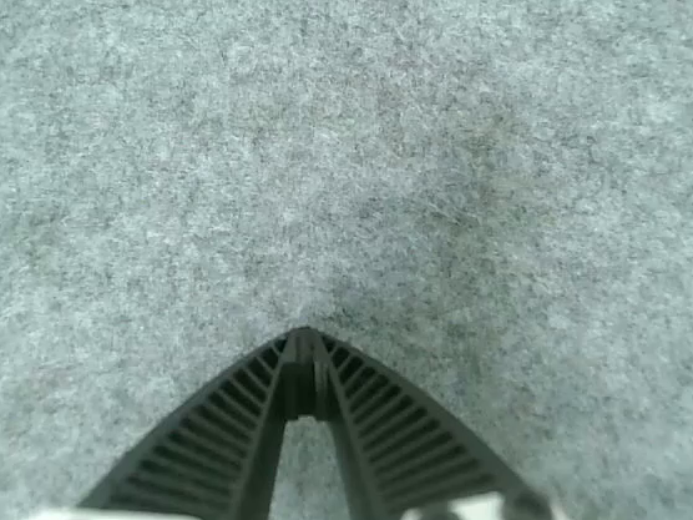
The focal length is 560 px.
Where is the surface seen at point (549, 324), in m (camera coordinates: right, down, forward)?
(0.057, 0.018, 0.160)

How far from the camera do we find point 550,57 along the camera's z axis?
18.2cm

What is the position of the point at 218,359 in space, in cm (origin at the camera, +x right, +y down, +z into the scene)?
(-3.5, 2.7, 15.6)

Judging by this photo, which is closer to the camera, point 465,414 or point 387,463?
point 387,463

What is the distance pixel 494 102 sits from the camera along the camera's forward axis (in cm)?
17.8

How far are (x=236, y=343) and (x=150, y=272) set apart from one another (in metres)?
0.03

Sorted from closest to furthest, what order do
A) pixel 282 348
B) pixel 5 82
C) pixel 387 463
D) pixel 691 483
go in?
pixel 387 463 → pixel 282 348 → pixel 691 483 → pixel 5 82

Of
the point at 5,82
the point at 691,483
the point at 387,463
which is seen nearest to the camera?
the point at 387,463

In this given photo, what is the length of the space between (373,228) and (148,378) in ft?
0.25

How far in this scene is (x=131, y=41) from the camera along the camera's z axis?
0.18 m

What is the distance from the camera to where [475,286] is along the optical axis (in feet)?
0.54

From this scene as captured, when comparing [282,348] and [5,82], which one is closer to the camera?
[282,348]

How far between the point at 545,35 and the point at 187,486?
0.17 m

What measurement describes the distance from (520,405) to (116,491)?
10.9 centimetres

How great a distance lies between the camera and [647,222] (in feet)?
0.56

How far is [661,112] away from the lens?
0.18 m

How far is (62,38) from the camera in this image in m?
0.18

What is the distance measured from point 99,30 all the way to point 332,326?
0.12 m

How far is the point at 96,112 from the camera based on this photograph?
0.17 m

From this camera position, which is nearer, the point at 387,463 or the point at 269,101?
the point at 387,463

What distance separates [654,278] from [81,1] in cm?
19.9

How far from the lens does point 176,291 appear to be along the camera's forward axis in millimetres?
161

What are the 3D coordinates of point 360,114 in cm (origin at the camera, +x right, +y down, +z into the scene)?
(0.5, -4.6, 17.6)
